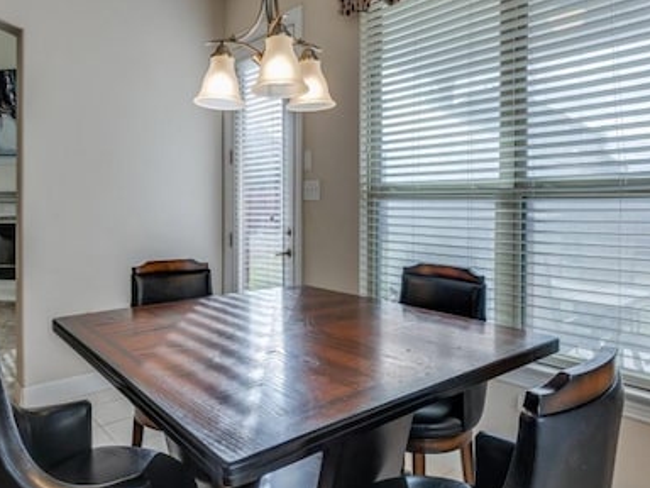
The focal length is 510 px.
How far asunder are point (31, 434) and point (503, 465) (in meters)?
1.24

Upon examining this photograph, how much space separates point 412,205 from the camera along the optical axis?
8.97ft

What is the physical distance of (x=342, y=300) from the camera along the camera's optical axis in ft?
7.14

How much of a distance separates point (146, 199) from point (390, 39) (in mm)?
1925

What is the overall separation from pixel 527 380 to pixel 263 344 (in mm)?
1348

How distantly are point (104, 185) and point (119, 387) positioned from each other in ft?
7.60

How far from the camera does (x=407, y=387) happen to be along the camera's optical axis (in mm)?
1216

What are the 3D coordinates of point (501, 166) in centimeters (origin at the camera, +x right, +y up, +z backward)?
(78, 35, -236)

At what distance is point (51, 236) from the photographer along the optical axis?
2979 millimetres

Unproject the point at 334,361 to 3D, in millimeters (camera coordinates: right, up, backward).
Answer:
(16, -306, -1381)

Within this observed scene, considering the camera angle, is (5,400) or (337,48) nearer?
(5,400)

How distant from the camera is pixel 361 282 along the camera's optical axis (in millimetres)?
2921

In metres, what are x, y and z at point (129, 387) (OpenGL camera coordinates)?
(-0.46, -0.33, -1.17)

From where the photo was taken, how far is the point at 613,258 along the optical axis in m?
2.08

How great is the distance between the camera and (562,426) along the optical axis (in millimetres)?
927

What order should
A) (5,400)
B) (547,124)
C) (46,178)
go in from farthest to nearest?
(46,178), (547,124), (5,400)

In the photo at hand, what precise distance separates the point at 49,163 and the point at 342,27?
197 centimetres

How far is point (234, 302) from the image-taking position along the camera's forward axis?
211cm

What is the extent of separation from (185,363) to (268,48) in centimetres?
100

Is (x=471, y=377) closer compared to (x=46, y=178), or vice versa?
(x=471, y=377)

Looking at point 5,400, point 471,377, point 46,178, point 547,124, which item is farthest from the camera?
point 46,178

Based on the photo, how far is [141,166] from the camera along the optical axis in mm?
3367

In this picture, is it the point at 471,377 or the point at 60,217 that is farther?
the point at 60,217
